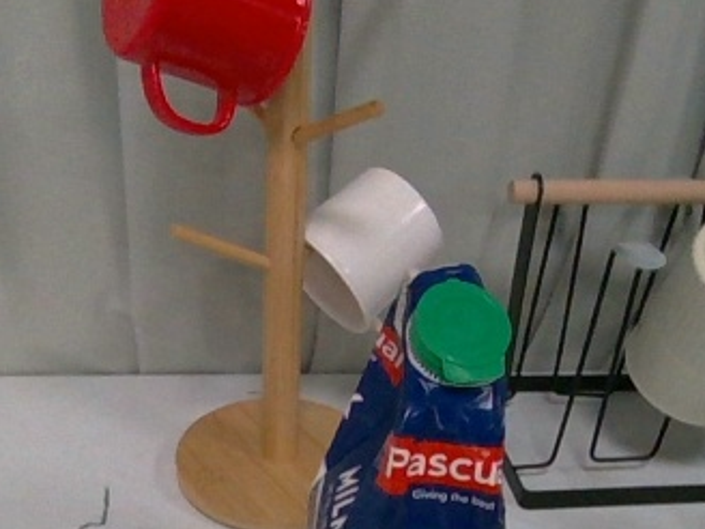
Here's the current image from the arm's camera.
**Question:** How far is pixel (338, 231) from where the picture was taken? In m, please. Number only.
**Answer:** 0.463

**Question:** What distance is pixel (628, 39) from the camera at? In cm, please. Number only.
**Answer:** 52.9

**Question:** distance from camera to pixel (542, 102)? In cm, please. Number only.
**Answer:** 54.2

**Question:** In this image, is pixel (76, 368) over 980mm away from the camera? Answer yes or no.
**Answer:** no

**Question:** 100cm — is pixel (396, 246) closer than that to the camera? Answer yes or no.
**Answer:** yes

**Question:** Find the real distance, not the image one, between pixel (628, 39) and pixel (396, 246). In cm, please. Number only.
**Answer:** 18.9

